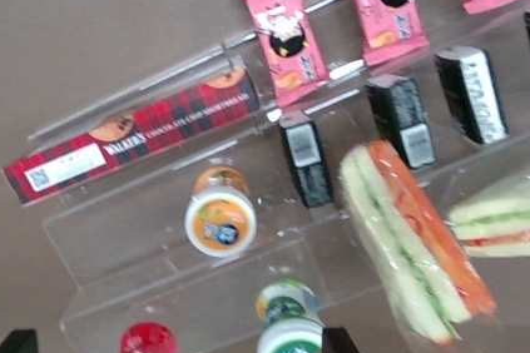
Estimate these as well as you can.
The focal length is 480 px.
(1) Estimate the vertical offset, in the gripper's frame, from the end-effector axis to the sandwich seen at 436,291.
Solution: 4.7 cm down
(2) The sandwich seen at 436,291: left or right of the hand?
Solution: right
